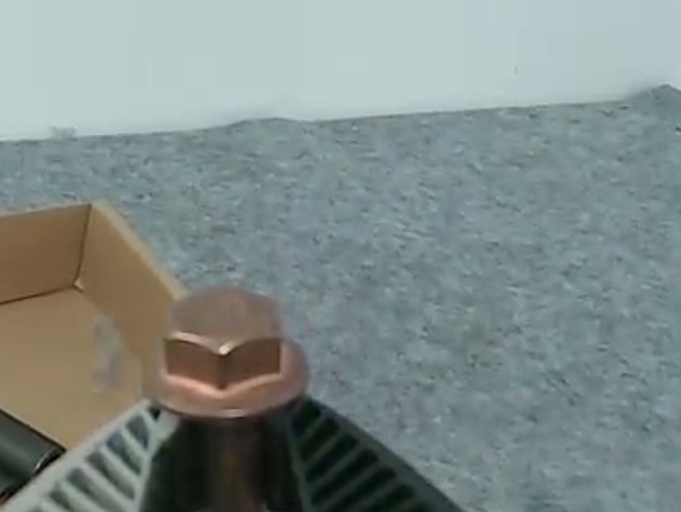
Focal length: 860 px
Report the depth value at the copper bolt near 233,362. Round it. Answer: 11 cm
Between the spot at 428,105 and the spot at 280,35, what's the distance? Round it. Answer: 14 cm
Distance of the spot at 303,75 from camera < 90 cm? Answer: yep
